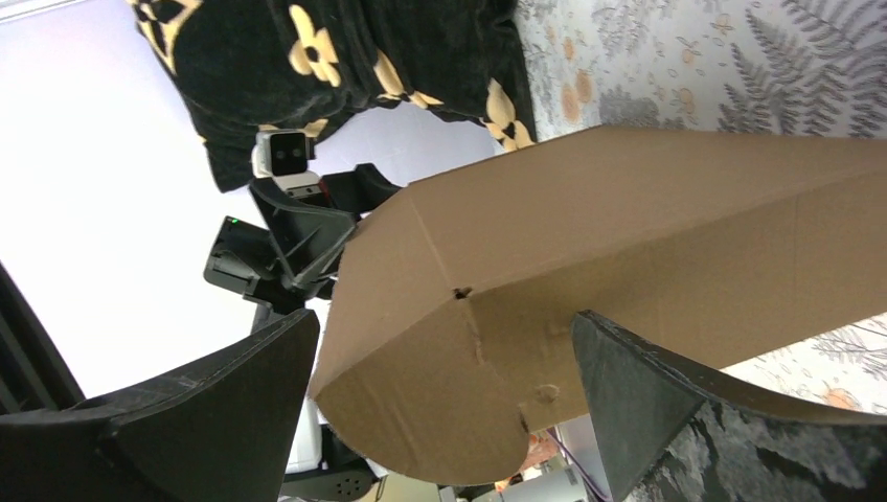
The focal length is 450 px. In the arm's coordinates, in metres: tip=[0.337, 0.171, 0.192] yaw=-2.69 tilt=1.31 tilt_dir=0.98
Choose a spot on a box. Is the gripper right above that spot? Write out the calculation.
Box: pixel (703, 234)
Spot straight below the gripper: (742, 216)
Offset right in the image ~ 0.001 m
Offset up in the image ~ 0.005 m, ignoring height (the point only appears below the landing spot because of the viewpoint)
Image right, in the arm's axes = (cos(yaw), sin(yaw)) = (cos(-2.69), sin(-2.69)) = (-0.900, -0.436)
Image up, in the arm's axes = (-sin(yaw), cos(yaw)) = (0.436, -0.900)
Move = offset right * image right + offset up * image up = 0.001 * (-0.900, -0.436) + 0.005 * (0.436, -0.900) = (0.001, -0.005) m
Goal = tip + move = (0.337, 0.171) + (0.001, -0.005) = (0.338, 0.166) m
Length of the move = sqrt(0.001**2 + (-0.005)**2) = 0.005 m
Lined up (within 0.02 m)? 0.005 < 0.02, so yes
